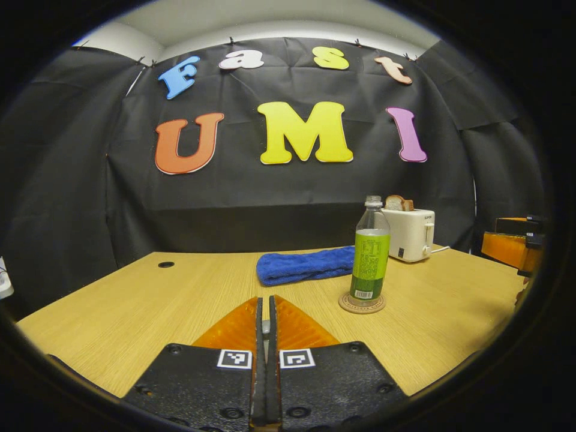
### Looking at this photo, is the surface at (408, 315) or the surface at (301, 165) farther from where the picture was taken? Return JSON.
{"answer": "surface at (301, 165)"}

### Camera-to-black cloth wall at pixel (240, 198) range, in inches? Return JSON.
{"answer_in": 24.7}

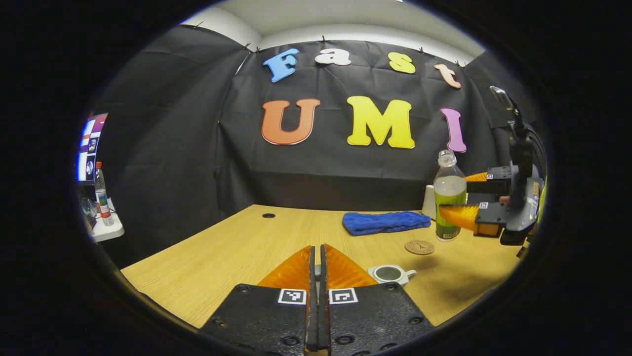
### Looking at this photo, is the surface at (367, 97) or the coaster at pixel (419, 246) farther from where the picture was taken? Return JSON.
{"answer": "surface at (367, 97)"}

### Camera-to-tabletop at pixel (237, 246) range, in inches? Return JSON.
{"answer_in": 13.0}

